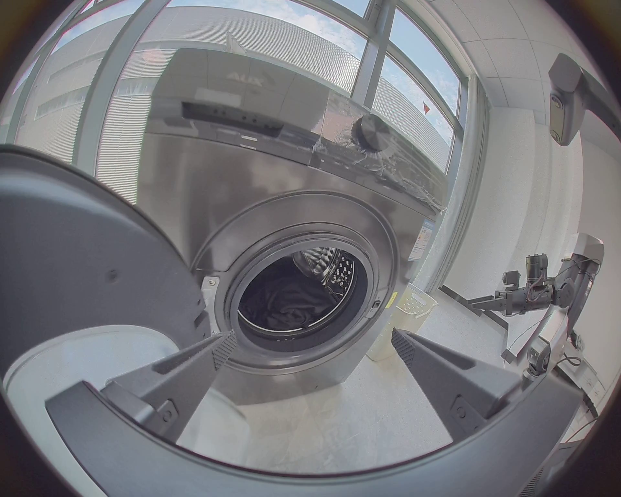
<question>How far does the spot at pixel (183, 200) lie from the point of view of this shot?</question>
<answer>16.7 cm</answer>
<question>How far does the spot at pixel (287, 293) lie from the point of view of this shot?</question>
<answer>46.4 cm</answer>
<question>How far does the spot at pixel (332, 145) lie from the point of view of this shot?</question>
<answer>19.6 cm</answer>
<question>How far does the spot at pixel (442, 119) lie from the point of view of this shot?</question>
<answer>117.5 cm</answer>
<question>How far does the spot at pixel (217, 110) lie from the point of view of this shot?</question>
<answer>13.6 cm</answer>
